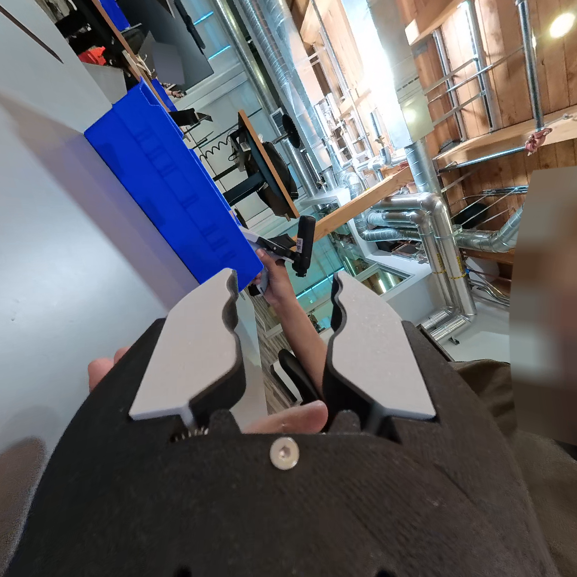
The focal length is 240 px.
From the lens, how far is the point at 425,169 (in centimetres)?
256.3

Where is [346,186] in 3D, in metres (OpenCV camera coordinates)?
(1.046, -1.835, 4.353)

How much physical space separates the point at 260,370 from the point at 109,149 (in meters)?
0.383

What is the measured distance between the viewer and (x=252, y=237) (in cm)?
45.1

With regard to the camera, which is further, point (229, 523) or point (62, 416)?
point (62, 416)

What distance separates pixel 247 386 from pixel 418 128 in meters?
2.979

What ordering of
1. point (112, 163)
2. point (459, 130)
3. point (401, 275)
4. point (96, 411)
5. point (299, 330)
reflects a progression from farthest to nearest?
1. point (401, 275)
2. point (459, 130)
3. point (299, 330)
4. point (112, 163)
5. point (96, 411)

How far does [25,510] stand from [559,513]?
379 mm

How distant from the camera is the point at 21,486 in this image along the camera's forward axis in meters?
0.085

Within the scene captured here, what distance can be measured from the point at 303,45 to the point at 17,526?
19.402ft

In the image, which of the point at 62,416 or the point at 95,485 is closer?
the point at 95,485

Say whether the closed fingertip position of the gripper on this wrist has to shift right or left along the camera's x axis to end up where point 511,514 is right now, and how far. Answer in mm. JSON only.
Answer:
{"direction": "right", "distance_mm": 43}

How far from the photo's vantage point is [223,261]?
37.5cm

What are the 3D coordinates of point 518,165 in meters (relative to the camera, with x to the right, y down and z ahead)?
(2.358, -1.260, 2.478)

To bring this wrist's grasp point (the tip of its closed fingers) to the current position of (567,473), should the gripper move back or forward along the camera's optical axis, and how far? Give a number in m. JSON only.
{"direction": "forward", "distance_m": 0.092}

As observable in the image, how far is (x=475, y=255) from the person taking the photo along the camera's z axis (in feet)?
9.720

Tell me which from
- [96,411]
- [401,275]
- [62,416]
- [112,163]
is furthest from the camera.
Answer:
[401,275]

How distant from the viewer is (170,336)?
83 mm

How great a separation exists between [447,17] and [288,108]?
320.3 centimetres

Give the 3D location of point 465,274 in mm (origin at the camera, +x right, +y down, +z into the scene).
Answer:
(1992, -161, 2722)

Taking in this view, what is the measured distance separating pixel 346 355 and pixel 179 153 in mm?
355

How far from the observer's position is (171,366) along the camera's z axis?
7.3cm

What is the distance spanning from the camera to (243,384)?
76 millimetres

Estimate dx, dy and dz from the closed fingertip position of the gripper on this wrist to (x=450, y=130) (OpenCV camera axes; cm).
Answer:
(193.4, -188.4, 275.2)

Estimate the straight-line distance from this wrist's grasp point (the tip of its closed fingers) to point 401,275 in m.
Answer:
4.004

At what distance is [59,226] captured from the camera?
0.577 feet

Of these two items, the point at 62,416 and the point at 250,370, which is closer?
the point at 62,416
